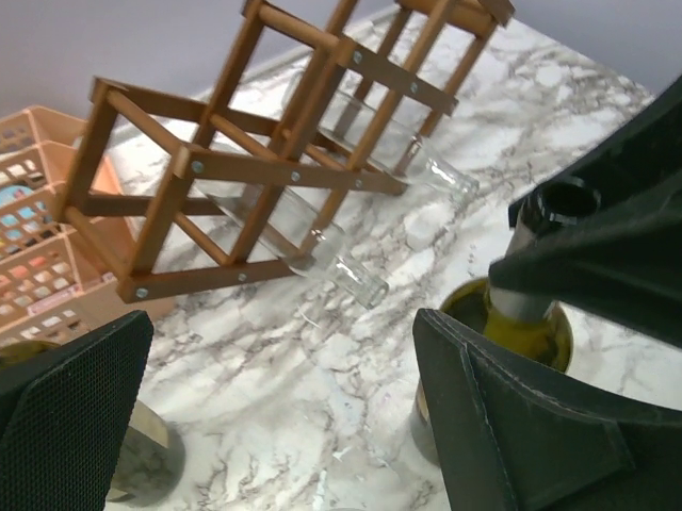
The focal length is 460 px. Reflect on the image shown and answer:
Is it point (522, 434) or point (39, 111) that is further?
point (39, 111)

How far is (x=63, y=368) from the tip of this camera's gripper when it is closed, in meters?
0.069

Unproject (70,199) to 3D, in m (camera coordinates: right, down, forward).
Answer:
(-0.224, -0.046, 0.364)

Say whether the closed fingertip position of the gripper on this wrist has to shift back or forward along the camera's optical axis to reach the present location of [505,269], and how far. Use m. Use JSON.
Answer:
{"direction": "forward", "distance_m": 0.041}

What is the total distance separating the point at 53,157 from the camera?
527 mm

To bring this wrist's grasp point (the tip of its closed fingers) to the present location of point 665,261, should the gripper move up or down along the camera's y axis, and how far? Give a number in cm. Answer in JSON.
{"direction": "up", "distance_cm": 1.9}

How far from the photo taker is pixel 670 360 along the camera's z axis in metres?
0.445

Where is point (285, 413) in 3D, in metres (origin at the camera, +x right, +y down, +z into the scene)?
(-0.053, 0.147, 0.425)

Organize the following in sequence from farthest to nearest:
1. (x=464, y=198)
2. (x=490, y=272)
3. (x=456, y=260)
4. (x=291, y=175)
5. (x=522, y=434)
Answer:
(x=464, y=198)
(x=456, y=260)
(x=291, y=175)
(x=490, y=272)
(x=522, y=434)

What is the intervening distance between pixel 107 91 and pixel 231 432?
0.309 m

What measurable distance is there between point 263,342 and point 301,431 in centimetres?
9.7

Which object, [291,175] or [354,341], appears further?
[354,341]

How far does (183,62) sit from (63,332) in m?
0.435

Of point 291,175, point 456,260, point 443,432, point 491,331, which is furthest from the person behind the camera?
point 456,260

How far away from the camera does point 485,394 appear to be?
99 millimetres

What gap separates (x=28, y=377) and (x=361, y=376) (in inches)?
14.99

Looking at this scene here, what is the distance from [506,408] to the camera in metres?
0.089

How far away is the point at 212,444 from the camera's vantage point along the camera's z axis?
0.410m

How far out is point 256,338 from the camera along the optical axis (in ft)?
1.537

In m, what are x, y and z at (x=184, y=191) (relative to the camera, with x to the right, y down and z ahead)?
(-0.109, -0.045, 0.313)

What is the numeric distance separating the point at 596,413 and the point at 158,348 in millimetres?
461

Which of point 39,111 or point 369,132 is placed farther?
point 39,111

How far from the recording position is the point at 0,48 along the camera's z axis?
1.689ft

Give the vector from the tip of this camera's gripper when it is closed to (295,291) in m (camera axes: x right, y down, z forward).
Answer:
(-0.030, 0.018, 0.350)

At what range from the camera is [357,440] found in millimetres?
411

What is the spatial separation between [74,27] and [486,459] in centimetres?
66.5

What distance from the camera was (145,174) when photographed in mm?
604
